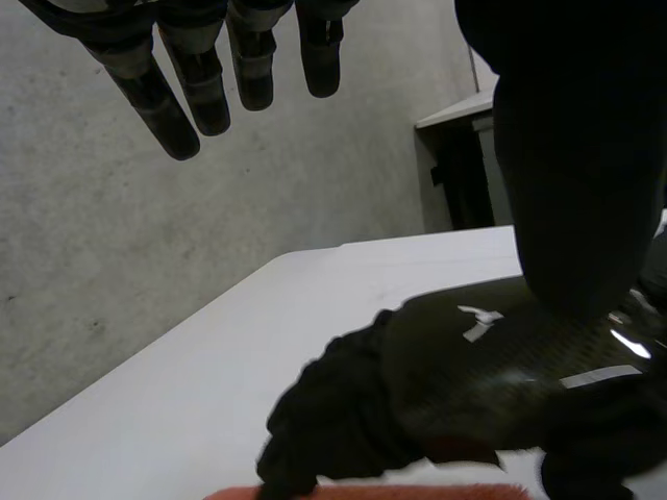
Operator: From the camera, how far is point <302, 424> (millimetres)? Roughly is fine. Digits only.
Robot: 185
Operator: I need to know if point <444, 390> is closer than 200 millimetres to the camera.
Robot: yes
Operator: Depth of point <346, 47> from the viewer (millimetres)? Roughly is fine. Digits only.
Robot: 1191
Operator: Distance of point <422, 433> relative to point <357, 475> (millimetres)? Roughly is fine. Digits only.
Robot: 47
Operator: Estimate how far from the lens point <357, 475> is. Measure in millimetres. Roughly is fine. Digits only.
Robot: 175
